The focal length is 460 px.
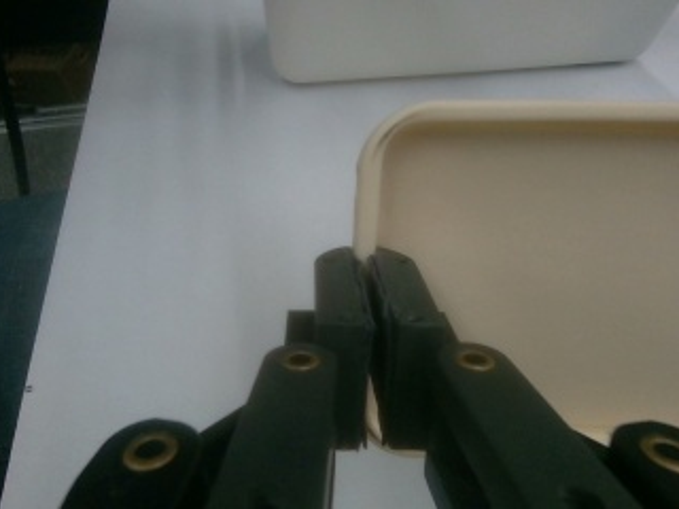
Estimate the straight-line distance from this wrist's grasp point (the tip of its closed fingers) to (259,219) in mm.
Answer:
132

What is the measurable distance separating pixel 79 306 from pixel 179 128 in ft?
0.403

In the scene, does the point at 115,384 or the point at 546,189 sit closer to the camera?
the point at 546,189

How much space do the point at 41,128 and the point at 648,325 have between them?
136.5 cm

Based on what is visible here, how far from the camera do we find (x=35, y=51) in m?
1.135

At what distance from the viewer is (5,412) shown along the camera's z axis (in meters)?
0.246

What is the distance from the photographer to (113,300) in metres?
0.203

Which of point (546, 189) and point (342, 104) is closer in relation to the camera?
point (546, 189)

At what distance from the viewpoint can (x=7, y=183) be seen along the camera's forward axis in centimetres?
102.7

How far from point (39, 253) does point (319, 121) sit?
18.5cm

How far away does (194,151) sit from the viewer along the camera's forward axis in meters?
0.260

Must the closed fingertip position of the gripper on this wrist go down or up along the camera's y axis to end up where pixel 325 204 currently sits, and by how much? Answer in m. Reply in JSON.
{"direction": "up", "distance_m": 0.033}

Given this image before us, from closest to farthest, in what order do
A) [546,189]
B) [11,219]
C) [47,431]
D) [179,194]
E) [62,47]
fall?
[546,189], [47,431], [179,194], [11,219], [62,47]

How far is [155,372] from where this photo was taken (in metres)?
0.185

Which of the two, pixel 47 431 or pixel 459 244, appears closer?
pixel 459 244

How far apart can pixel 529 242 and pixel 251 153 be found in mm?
194

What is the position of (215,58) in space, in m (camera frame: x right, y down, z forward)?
(-0.086, -0.136, 0.313)

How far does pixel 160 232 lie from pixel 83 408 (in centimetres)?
8.8

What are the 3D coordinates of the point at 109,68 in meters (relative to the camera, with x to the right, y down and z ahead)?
(-0.155, -0.125, 0.301)

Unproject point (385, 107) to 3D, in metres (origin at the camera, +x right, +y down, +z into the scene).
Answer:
(0.028, -0.093, 0.292)

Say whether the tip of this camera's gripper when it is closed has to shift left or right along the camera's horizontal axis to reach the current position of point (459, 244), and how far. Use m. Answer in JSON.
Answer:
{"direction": "right", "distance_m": 0.023}

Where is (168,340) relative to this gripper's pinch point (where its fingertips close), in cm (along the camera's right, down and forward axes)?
(-7.6, 3.0, 8.1)

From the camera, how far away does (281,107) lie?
287 millimetres

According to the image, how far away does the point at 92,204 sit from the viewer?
0.766 ft

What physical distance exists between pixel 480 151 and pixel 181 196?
18.0 cm

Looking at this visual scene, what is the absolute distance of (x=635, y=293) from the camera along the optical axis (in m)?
0.099

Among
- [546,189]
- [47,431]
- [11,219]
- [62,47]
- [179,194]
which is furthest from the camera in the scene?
[62,47]
